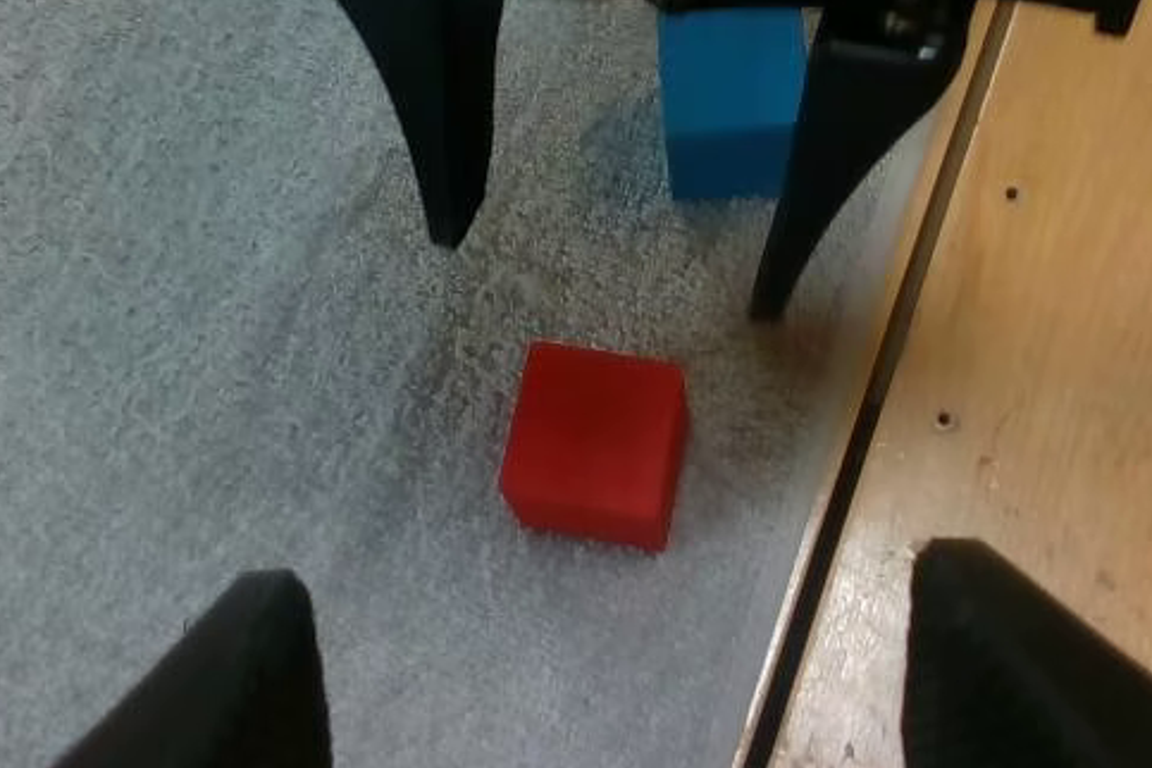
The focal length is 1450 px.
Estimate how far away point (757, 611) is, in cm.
37.0
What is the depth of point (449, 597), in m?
0.383
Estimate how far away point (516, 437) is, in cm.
35.5
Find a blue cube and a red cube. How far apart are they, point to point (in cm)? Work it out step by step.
Blue cube: pixel (731, 98), depth ≈ 38.6 cm
Red cube: pixel (597, 444), depth ≈ 35.2 cm
Offset across the image ≈ 9.4 cm
Depth offset = 38.6 - 35.2 = 3.4 cm
Distance = sqrt(offset across the image^2 + depth offset^2) = sqrt(9.4^2 + 3.4^2) = 10.0 cm
